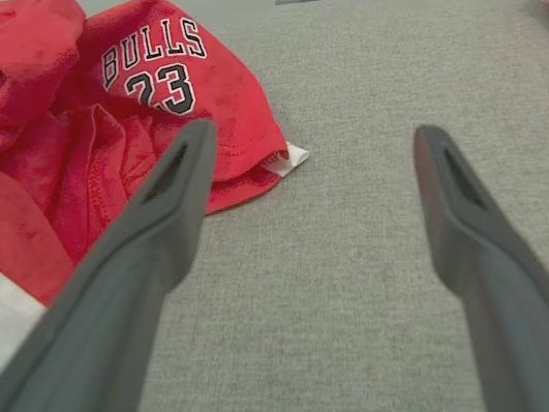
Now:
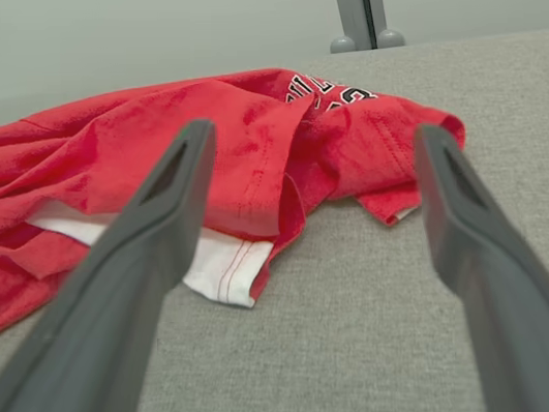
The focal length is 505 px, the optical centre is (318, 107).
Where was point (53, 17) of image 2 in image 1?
out of view
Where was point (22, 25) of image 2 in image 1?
out of view
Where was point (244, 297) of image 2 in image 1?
hidden
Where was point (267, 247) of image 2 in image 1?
hidden
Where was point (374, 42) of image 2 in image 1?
out of view
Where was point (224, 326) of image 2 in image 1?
hidden
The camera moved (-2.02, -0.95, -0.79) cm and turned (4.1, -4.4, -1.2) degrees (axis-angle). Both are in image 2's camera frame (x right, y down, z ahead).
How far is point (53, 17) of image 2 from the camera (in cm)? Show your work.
Same point in image 1: out of view, so can't triangulate
Depth by eye ≈ 81.3 cm
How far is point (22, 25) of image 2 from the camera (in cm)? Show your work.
Same point in image 1: out of view, so can't triangulate
Depth by eye ≈ 83.5 cm
